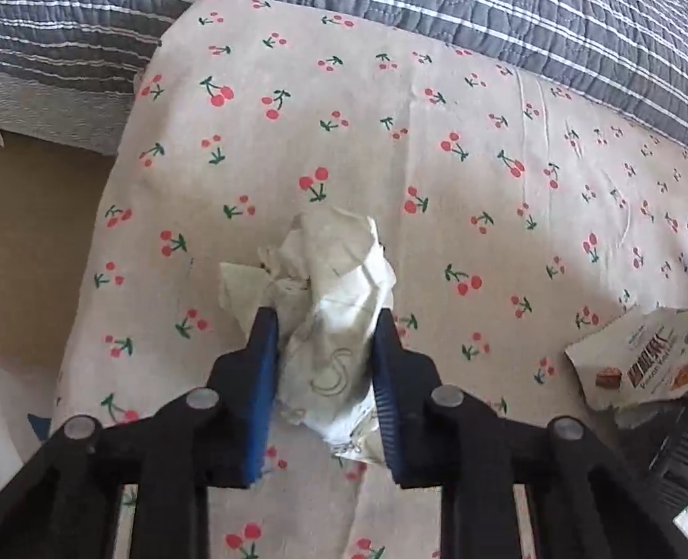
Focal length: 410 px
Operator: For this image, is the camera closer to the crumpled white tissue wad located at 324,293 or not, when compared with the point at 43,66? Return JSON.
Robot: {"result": true}
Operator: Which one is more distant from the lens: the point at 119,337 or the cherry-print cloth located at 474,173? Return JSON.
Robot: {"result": "cherry-print cloth located at 474,173"}
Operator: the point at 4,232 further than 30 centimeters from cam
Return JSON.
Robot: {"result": true}
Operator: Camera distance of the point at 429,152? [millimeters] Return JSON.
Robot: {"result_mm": 191}
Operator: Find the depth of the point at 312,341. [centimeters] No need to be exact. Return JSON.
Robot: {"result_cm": 11}
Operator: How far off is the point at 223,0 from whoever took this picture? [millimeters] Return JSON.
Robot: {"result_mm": 192}
